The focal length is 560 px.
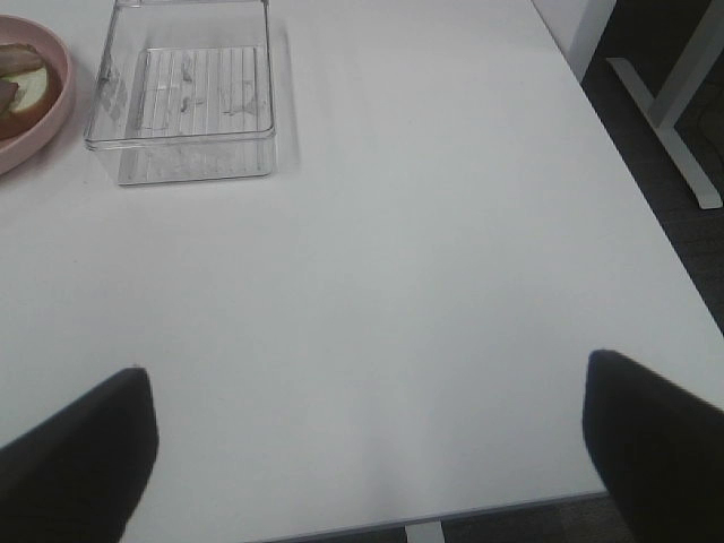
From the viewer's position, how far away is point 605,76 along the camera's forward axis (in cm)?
161.5

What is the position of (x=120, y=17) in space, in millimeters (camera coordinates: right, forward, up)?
(-209, 494, 203)

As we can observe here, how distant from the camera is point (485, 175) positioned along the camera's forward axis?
454 millimetres

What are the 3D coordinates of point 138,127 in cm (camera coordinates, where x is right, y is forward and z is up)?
(-18.5, 47.3, 10.4)

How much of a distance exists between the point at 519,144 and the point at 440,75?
10.6cm

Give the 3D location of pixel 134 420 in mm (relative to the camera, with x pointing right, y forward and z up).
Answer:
(-44, 109, -32)

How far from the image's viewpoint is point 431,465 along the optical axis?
324mm

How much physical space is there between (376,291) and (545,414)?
13.1 cm

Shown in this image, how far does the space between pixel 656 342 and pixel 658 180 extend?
1166mm

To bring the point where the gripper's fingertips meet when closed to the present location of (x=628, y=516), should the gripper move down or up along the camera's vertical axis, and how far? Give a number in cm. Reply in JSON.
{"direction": "down", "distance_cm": 1.7}

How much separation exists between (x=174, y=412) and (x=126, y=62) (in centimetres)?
31.8

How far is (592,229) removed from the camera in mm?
426

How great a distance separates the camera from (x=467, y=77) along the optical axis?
52.6 cm

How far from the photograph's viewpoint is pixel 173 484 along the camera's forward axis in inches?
12.34

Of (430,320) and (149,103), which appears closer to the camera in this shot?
(430,320)

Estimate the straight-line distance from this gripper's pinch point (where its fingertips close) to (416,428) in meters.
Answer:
0.229

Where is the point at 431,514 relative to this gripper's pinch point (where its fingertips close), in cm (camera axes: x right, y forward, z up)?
(3.8, 19.0, -11.1)

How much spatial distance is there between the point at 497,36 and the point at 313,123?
0.716 ft

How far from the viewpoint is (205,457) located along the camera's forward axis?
322mm

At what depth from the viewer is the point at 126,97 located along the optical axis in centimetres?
47.8

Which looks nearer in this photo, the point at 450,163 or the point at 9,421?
the point at 9,421

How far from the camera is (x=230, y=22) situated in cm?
53.0

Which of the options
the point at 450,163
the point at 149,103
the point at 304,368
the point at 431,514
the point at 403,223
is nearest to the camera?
the point at 431,514

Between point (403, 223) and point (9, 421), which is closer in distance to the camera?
point (9, 421)

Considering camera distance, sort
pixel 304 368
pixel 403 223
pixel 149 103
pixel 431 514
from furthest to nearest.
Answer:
pixel 149 103 → pixel 403 223 → pixel 304 368 → pixel 431 514

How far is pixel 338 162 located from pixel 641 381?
0.375 meters

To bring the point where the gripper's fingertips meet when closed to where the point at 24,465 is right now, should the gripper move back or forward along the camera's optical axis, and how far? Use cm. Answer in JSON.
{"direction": "back", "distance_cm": 4.0}
